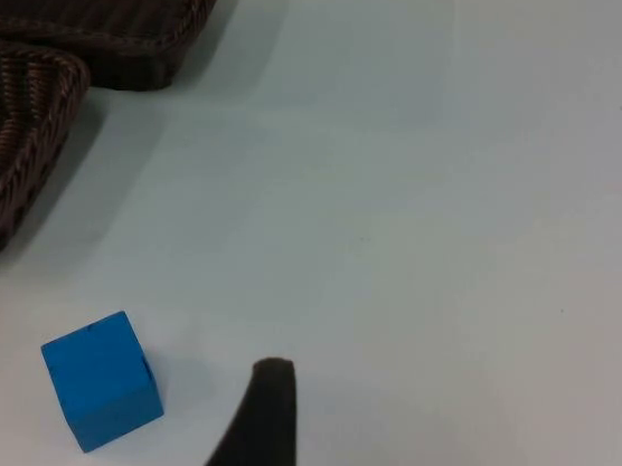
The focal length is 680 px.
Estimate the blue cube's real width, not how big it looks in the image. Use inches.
I'd say 1.9 inches.
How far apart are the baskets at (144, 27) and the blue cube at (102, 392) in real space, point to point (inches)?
Just about 14.8 inches.
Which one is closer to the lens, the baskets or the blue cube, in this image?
The blue cube is the nearer one.
